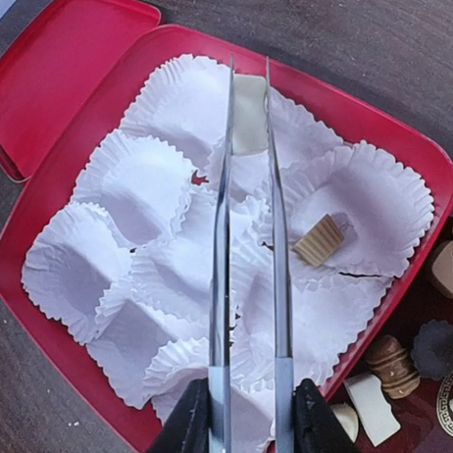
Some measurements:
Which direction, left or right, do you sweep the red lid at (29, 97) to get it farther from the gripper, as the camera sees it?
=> Left
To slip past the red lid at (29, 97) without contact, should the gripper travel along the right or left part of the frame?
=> Right
